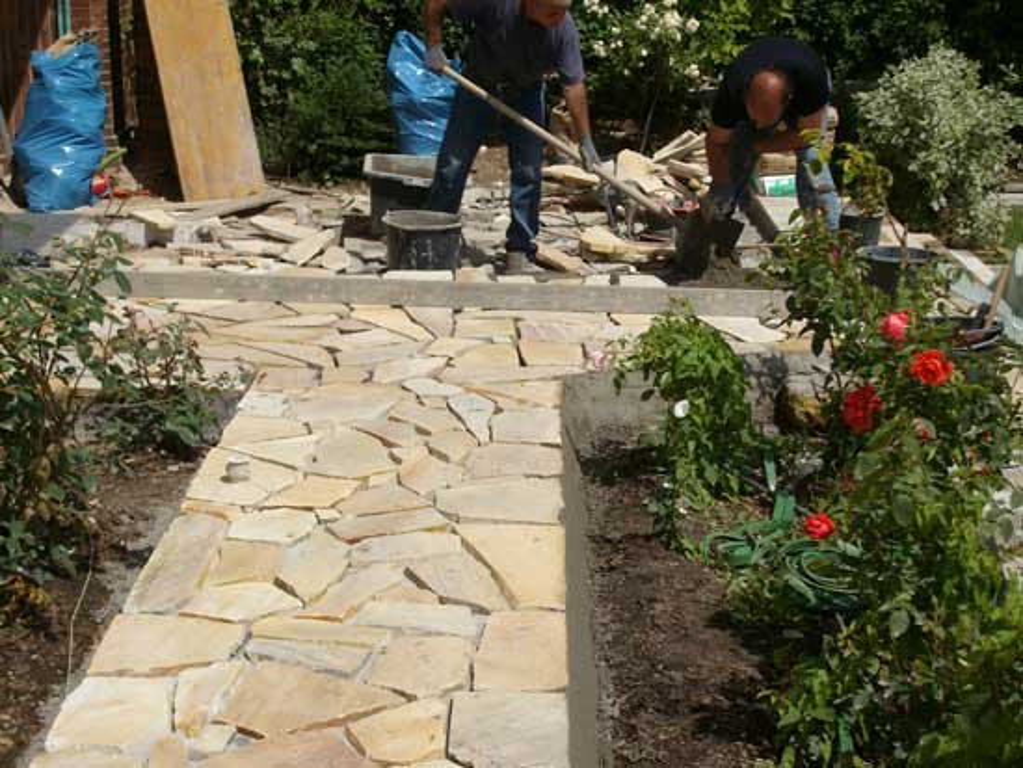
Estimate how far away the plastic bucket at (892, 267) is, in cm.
678.5
